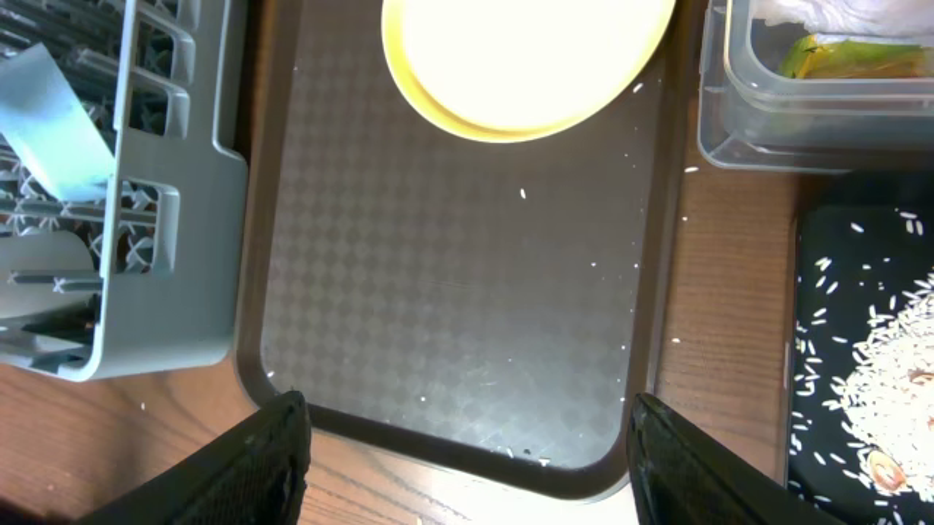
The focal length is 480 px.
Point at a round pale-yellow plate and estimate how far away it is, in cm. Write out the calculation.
Location: (511, 66)
Endpoints: (390, 71), (639, 71)
Span in pixels = 639 - 390 = 249 px
Actual span ≈ 15.9 cm
Distance = focal length × actual span / span in pixels = 480 × 15.9 / 249 = 30.7 cm
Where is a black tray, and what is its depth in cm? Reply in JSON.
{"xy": [453, 299], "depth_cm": 31.8}
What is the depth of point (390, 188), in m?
0.338
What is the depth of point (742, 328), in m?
0.260
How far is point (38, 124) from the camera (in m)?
0.320
